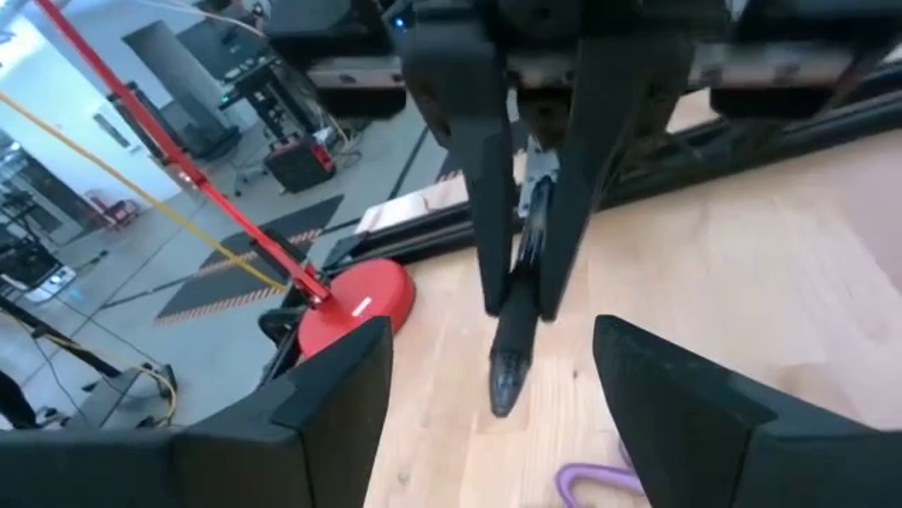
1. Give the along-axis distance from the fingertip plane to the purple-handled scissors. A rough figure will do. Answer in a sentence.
The purple-handled scissors are 11 cm ahead.
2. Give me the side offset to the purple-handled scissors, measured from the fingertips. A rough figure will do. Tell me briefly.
Close to 9 cm to the right.
